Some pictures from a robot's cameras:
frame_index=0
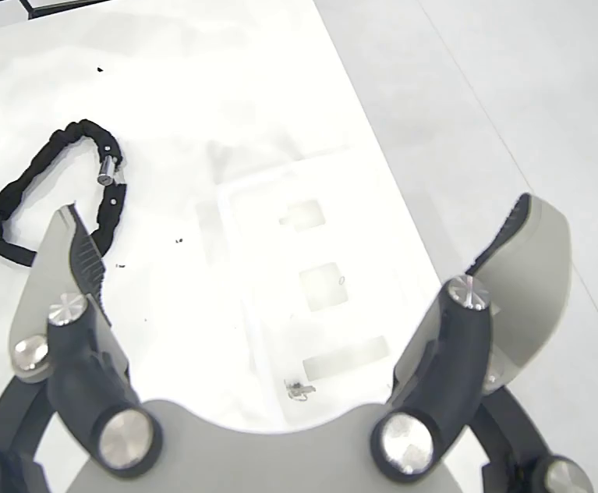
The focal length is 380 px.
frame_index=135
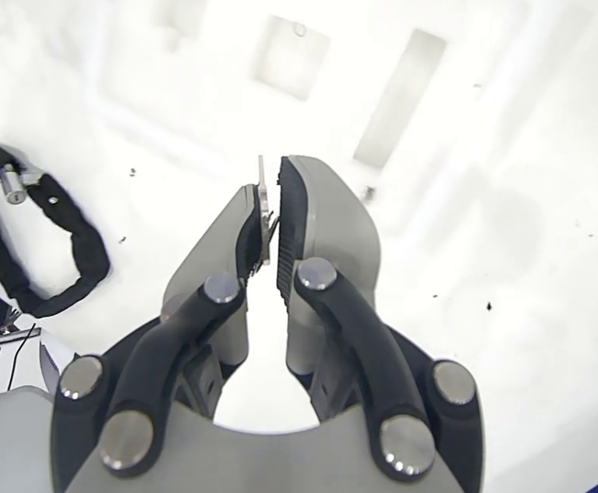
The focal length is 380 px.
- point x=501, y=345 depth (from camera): 0.34 m
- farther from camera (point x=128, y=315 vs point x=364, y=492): Point x=128, y=315
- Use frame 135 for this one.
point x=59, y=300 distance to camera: 0.44 m
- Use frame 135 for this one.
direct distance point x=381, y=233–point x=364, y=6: 0.16 m
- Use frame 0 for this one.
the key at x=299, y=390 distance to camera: 0.44 m
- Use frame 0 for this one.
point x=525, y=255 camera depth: 0.09 m
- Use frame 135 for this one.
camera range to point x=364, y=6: 0.22 m
